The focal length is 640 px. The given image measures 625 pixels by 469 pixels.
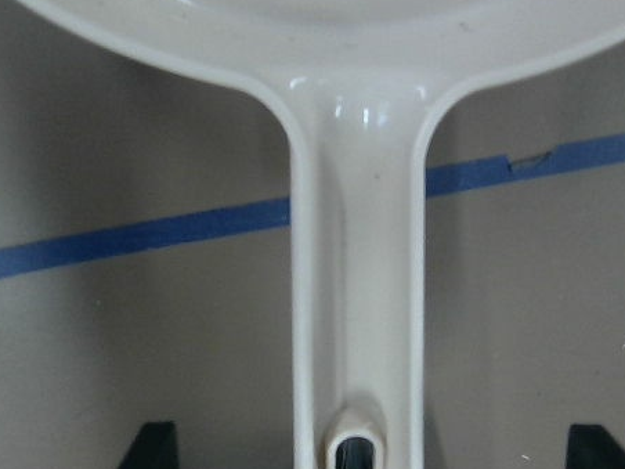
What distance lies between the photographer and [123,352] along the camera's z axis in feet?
0.737

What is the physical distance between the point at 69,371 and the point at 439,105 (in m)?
0.154

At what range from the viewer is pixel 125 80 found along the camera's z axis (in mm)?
202

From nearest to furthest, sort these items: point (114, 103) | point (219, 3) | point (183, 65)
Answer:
point (183, 65) → point (219, 3) → point (114, 103)

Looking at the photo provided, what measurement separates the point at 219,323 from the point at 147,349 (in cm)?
2.7

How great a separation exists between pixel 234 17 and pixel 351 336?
3.82 inches

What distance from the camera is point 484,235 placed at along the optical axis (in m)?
0.224

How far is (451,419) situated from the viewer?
24.1 cm

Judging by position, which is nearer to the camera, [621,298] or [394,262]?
[394,262]

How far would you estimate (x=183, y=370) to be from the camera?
22.8 cm

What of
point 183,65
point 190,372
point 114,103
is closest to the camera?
point 183,65

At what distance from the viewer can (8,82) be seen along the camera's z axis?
0.652 ft

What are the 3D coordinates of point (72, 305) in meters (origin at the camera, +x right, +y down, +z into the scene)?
(-0.082, 0.024, 0.219)

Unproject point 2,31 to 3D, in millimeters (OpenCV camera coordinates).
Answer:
(-93, -61, 195)

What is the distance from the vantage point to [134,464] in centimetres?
11.8

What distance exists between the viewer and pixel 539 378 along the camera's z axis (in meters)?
0.239

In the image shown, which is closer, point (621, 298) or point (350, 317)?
point (350, 317)

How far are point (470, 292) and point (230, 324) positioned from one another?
0.285 ft

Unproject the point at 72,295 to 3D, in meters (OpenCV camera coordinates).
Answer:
(-0.082, 0.021, 0.218)

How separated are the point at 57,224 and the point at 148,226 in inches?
1.16

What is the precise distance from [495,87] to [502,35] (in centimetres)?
2.4

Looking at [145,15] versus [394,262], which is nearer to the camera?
[145,15]

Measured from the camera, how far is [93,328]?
8.73 inches
